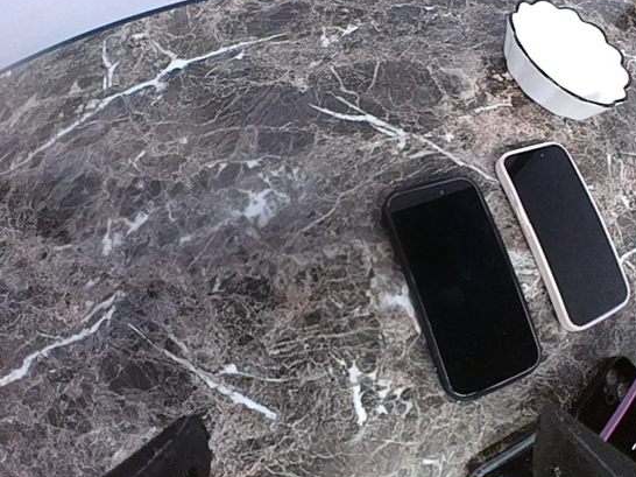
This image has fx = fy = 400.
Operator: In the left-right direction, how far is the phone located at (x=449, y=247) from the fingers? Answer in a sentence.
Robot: It's 5.5 cm to the right.
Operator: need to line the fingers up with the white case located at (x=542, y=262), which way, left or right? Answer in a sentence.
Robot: The answer is right.
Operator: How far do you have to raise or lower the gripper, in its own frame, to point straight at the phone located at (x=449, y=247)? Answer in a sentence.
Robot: The gripper's vertical error to the phone located at (x=449, y=247), expressed in its own frame, is 3.3 cm down.
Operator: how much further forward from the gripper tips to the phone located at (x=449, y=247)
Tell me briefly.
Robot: 17.8 cm along the approach axis.
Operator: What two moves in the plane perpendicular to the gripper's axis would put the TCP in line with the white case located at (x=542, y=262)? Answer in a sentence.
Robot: Go 12.9 cm to the right and 4.8 cm down.
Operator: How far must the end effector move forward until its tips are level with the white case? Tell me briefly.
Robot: About 18.1 cm.
